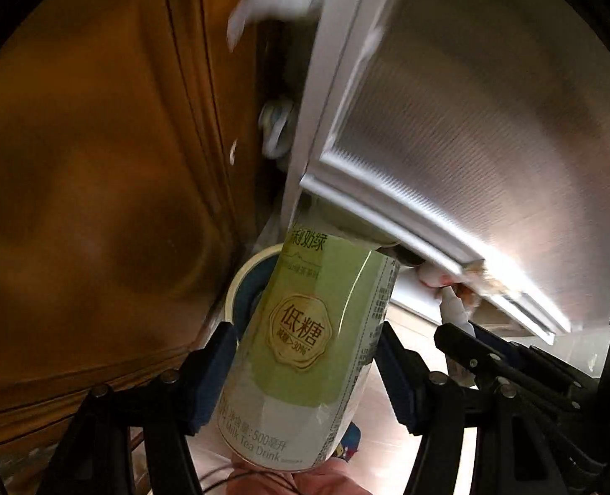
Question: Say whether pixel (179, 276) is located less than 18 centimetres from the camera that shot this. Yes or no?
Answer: no

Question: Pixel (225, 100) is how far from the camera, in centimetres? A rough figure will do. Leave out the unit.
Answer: 16

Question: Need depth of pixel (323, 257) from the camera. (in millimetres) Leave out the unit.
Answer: 96

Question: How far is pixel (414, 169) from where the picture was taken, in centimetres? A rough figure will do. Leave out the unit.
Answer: 20

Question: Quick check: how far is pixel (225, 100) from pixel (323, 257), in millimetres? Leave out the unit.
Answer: 141

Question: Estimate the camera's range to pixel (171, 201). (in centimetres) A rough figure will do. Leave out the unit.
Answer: 17

